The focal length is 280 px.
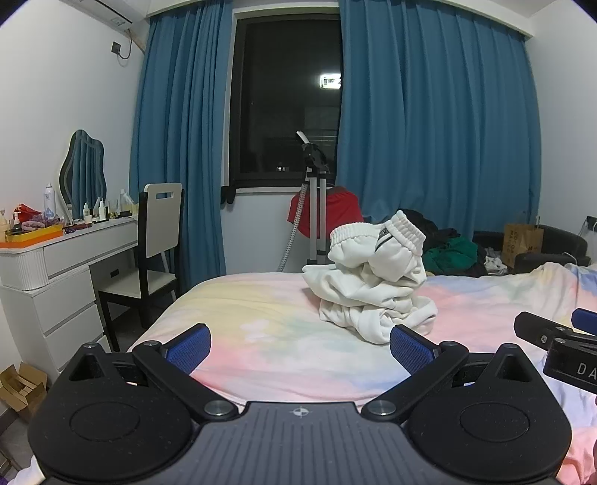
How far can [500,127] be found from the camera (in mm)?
1466

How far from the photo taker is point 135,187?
1.803 metres

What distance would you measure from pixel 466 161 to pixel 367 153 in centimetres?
72.1

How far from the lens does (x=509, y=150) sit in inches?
59.16

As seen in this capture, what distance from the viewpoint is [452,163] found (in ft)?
5.272

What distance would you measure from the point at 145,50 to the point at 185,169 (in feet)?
4.010

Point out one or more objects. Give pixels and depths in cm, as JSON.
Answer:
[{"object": "bed", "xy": [269, 336], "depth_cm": 49.4}]

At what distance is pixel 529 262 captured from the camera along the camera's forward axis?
102.4cm

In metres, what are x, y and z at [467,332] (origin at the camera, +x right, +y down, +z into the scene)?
(0.347, 0.155, 0.502)

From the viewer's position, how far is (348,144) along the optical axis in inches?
64.14

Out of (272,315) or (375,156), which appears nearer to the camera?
(272,315)

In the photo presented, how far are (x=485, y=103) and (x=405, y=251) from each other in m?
1.829

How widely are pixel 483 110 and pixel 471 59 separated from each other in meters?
0.425

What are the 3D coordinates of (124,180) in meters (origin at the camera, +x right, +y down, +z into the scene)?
(-1.345, -0.593, 1.731)

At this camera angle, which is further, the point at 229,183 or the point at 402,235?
the point at 229,183

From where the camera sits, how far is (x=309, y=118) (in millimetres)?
1772

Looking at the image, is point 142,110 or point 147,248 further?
point 142,110

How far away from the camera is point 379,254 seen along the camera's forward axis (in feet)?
1.605
